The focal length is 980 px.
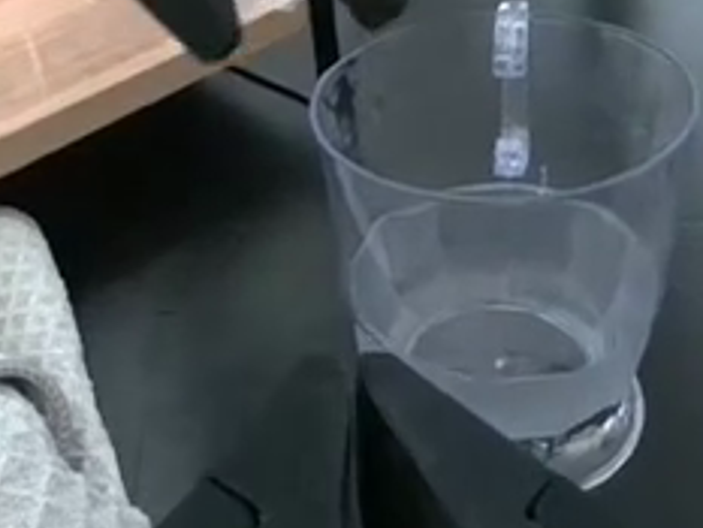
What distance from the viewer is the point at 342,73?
0.696 ft

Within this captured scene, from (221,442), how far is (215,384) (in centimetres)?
2.1

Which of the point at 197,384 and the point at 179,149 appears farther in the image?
the point at 179,149

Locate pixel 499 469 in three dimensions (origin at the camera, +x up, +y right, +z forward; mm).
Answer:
(-16, 11, 77)

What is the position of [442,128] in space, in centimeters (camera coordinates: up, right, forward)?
(3.3, 2.1, 23.6)

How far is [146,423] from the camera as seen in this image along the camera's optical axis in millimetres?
248

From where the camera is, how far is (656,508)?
0.724ft

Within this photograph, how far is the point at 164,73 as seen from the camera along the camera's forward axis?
0.32 m

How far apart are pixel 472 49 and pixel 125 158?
0.16 metres

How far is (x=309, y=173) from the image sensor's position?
0.33m

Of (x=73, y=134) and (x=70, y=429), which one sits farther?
(x=73, y=134)

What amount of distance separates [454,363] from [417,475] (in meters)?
0.12

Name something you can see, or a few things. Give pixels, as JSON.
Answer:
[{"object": "clear glass cup", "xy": [502, 224]}]

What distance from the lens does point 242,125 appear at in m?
0.36

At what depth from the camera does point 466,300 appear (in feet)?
0.62

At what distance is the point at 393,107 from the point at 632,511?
10.4 cm

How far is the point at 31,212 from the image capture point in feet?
1.08

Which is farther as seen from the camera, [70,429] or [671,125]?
[70,429]
